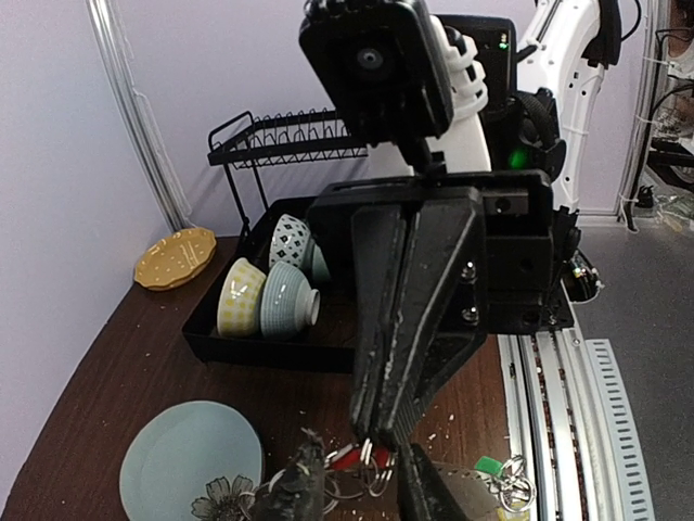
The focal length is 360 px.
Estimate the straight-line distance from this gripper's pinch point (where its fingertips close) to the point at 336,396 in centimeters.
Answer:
35.8

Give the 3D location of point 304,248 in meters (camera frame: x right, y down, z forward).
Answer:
(-0.082, -0.036, 0.553)

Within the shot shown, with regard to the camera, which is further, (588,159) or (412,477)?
(588,159)

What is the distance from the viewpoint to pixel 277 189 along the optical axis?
2.451 feet

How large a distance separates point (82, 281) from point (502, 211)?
2.329 feet

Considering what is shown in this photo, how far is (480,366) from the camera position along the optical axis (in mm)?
437

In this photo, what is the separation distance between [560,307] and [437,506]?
19.53 inches

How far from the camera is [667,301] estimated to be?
443 millimetres

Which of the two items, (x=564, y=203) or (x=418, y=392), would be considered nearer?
(x=418, y=392)

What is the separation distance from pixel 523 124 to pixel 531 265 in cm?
12.6

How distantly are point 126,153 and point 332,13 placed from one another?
30.97 inches

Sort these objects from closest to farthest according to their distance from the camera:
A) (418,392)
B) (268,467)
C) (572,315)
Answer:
(418,392)
(268,467)
(572,315)

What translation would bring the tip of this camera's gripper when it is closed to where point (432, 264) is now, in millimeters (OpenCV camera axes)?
(22, -54, 15)

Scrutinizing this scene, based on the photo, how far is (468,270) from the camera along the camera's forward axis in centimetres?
12.2

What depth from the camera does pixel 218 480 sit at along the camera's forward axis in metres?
0.351

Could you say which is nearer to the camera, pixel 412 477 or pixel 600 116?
pixel 412 477

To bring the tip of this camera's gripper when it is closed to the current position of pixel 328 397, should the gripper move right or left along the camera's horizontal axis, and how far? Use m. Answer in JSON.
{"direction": "left", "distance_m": 0.038}

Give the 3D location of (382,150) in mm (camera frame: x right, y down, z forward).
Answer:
(10, -49, 143)

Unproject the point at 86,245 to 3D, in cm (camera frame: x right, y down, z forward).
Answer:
(-51.7, -4.9, 56.3)

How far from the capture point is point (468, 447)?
35.7cm

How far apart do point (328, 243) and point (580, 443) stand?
37.6cm

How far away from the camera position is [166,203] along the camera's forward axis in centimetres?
78.6

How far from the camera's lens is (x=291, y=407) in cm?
43.0

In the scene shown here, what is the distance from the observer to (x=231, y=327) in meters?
0.451

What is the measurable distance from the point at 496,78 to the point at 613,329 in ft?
1.440

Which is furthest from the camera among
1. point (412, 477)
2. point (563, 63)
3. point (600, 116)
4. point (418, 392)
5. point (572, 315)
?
point (600, 116)

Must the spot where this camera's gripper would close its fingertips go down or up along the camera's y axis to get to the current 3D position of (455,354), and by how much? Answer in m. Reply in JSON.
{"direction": "up", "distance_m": 0.021}
